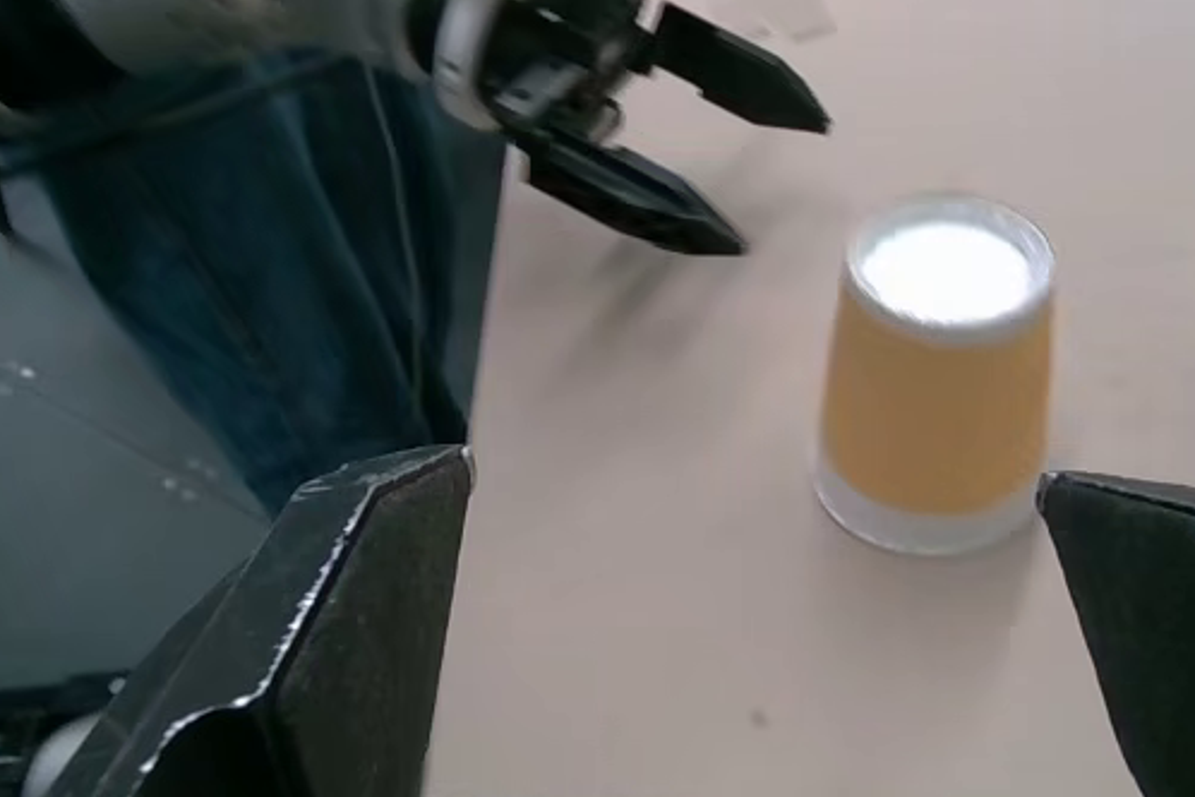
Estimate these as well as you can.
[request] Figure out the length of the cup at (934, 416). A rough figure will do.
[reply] I'd guess 4 in.
